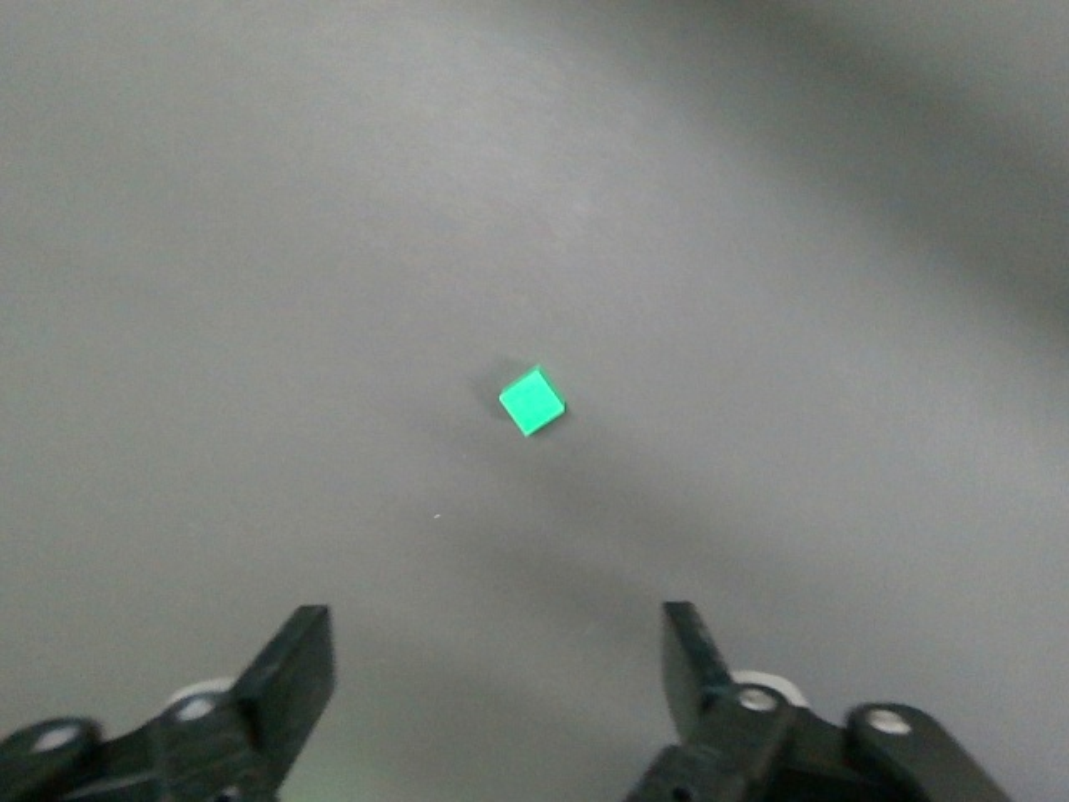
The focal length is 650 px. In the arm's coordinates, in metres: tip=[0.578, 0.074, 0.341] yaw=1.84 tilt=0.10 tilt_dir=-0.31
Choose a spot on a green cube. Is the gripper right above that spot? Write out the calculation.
Green cube: at (531, 400)
Spot straight below the gripper: (549, 416)
Error right in the image ≈ -0.013 m
Error up in the image ≈ 0.012 m
Image right, in the arm's axes = (cos(yaw), sin(yaw)) = (cos(1.84), sin(1.84)) = (-0.266, 0.964)
Image up, in the arm's axes = (-sin(yaw), cos(yaw)) = (-0.964, -0.266)
Move = error right × image right + error up × image up = -0.013 × (-0.266, 0.964) + 0.012 × (-0.964, -0.266) = (-0.008, -0.016) m
Goal = tip + move = (0.578, 0.074) + (-0.008, -0.016) = (0.570, 0.058) m
Length of the move = √((-0.008)² + (-0.016)²) = 0.018 m
Lined up (within 0.02 m)? 0.018 < 0.02, so yes
